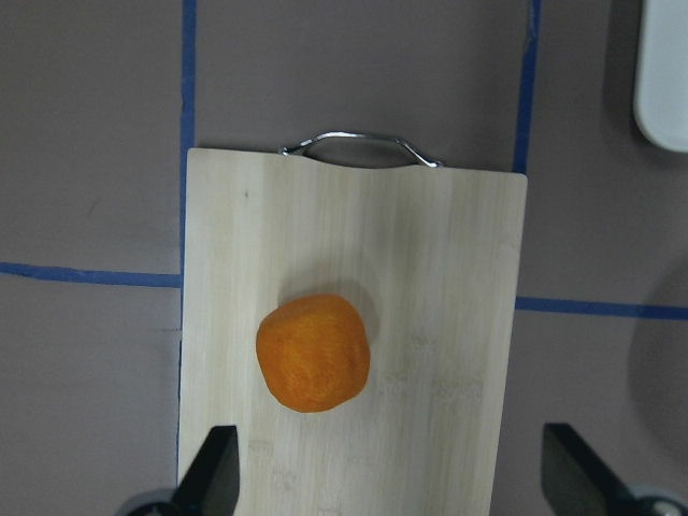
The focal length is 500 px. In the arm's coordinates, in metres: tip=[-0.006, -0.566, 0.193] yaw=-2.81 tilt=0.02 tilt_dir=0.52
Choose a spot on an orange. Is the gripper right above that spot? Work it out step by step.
Orange: at (312, 343)
Spot straight below the gripper: (370, 321)
Offset right in the picture ≈ -0.033 m
Offset up in the picture ≈ -0.001 m
Picture right, in the arm's axes = (cos(yaw), sin(yaw)) = (cos(-2.81), sin(-2.81)) = (-0.946, -0.326)
Picture up, in the arm's axes = (-sin(yaw), cos(yaw)) = (0.326, -0.946)
Move = offset right × picture right + offset up × picture up = -0.033 × (-0.946, -0.326) + (-0.001) × (0.326, -0.946) = (0.031, 0.012) m
New position = tip + move = (-0.006, -0.566) + (0.031, 0.012) = (0.025, -0.554) m
Length of the move = √(0.031² + 0.012²) = 0.033 m
Lined up (within 0.02 m)? 0.033 ≥ 0.02, so no
